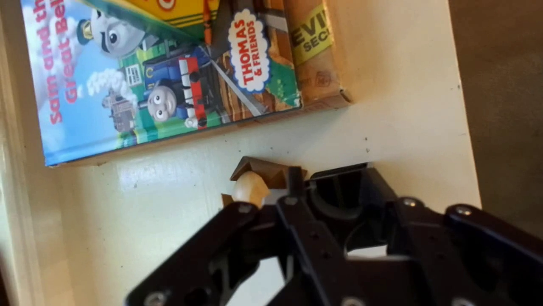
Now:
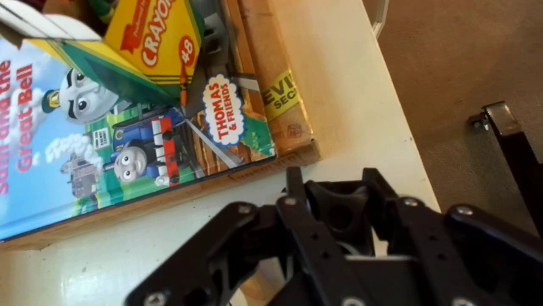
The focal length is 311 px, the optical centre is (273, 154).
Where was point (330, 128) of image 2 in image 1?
[367, 69]
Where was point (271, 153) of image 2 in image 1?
[296, 104]
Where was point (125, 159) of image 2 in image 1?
[157, 98]
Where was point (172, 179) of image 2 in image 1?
[200, 122]
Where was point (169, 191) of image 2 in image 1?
[198, 132]
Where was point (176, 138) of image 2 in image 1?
[202, 80]
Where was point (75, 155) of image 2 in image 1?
[112, 91]
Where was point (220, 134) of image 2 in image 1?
[245, 79]
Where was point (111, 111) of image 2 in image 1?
[140, 46]
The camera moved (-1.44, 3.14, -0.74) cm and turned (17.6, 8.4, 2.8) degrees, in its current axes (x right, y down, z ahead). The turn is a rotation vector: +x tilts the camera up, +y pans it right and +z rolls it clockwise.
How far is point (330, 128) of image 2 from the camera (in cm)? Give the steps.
In image 1: (367, 69)
Lens distortion: small
Corrected for the turn = (367, 69) rotated by (-17.6, -8.4, -2.8) degrees = (315, 165)
Shift in y = 165 − 128 = 37 px
Pixels from centre = 165 − 154 = 11 px
Depth = (focal length × move down − pixels from centre × move ahead) / shift = (311 × 3.14 − 11 × (-0.74)) / 37 = (976.54 − (-8.14)) / 37 = 984.68 / 37 = 26.6 cm
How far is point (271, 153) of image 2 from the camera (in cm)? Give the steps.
In image 1: (296, 104)
Lens distortion: small
Corrected for the turn = (296, 104) rotated by (-17.6, -8.4, -2.8) degrees = (250, 200)
Shift in y = 200 − 153 = 47 px
Pixels from centre = 200 − 154 = 46 px
Depth = (focal length × move down − pixels from centre × move ahead) / shift = (311 × 3.14 − 46 × (-0.74)) / 47 = (976.54 − (-34.04)) / 47 = 1010.58 / 47 = 21.5 cm
